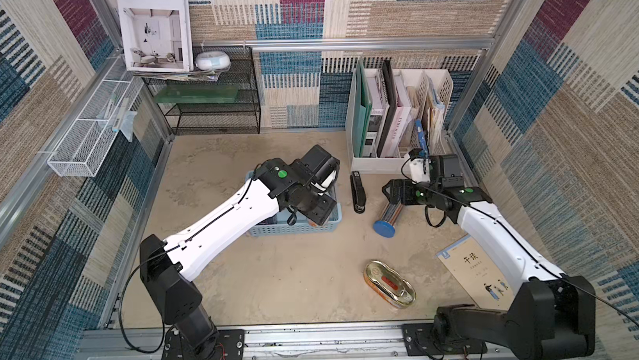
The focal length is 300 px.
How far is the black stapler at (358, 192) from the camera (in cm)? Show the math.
Edge pixels: (355, 170), (361, 213)
Real size ~ 15.1 cm
Apparent size = sqrt((361 - 355)**2 + (213 - 170)**2) = 43 px
Depth = focal length * real size / apparent size = 300 * 15.1 / 43 = 105.3 cm
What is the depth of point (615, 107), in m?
0.617
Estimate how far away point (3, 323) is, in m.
0.568
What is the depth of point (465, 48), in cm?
100.1
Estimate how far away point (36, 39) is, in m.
0.648
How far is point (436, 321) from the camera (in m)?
0.688
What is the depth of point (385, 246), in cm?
91.8
